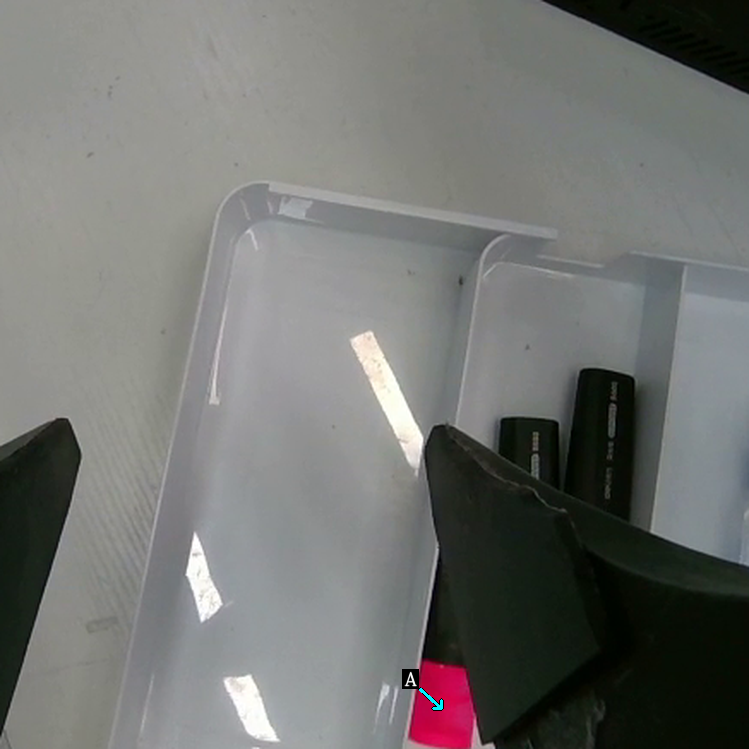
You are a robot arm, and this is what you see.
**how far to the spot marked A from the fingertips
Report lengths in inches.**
6.9in

